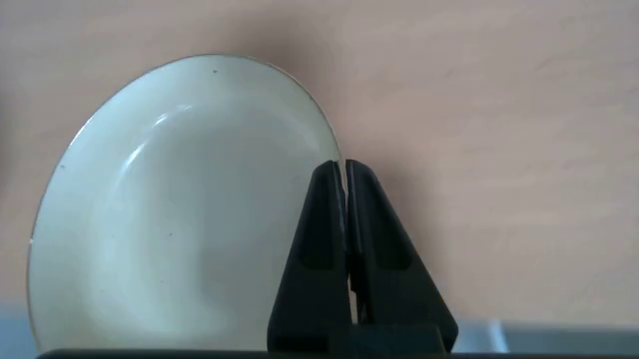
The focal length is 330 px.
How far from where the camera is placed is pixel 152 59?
0.223 meters

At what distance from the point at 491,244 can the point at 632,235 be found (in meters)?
0.053

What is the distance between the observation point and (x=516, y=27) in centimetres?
16.2

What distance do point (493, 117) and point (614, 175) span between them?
0.053 meters

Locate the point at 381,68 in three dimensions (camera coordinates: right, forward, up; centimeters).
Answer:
(3.5, 17.5, 6.0)

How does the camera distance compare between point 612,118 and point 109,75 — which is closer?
point 612,118

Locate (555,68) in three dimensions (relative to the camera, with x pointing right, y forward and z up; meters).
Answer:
(0.113, 0.154, 0.053)

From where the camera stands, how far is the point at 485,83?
6.30 inches

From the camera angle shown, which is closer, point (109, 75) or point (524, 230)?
point (524, 230)

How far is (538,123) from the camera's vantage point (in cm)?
15.0

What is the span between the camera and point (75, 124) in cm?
23.2

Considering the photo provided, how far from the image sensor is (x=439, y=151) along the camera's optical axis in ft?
0.518

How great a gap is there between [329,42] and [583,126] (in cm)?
13.2

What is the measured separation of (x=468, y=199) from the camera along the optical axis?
0.149 m

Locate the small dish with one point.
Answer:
[170, 199]

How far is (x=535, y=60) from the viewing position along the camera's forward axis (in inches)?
6.17
